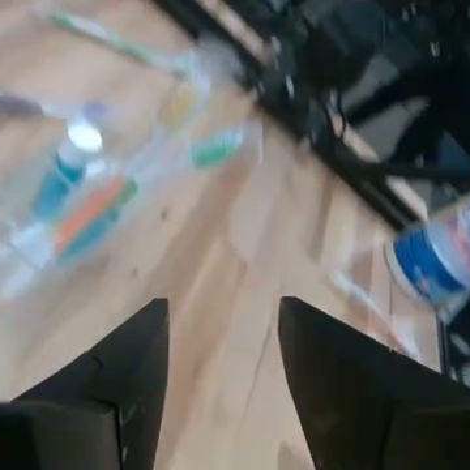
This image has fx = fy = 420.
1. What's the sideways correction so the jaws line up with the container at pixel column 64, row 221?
It's 0.081m to the left.
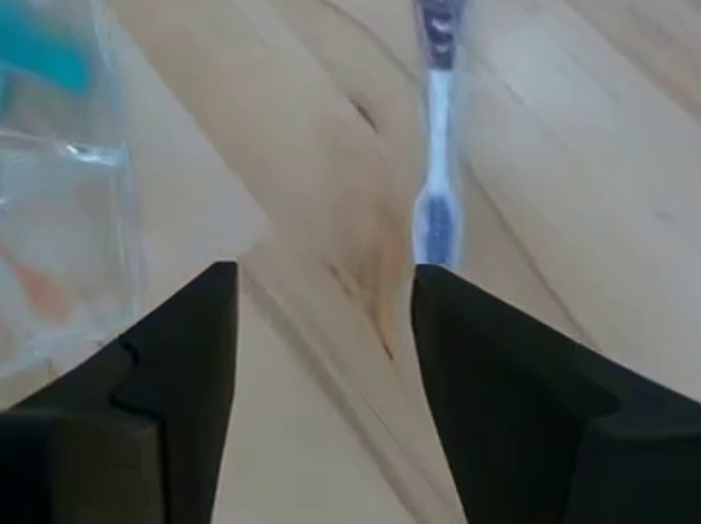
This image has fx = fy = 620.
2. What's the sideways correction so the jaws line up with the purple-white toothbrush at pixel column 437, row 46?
It's 0.041m to the right.
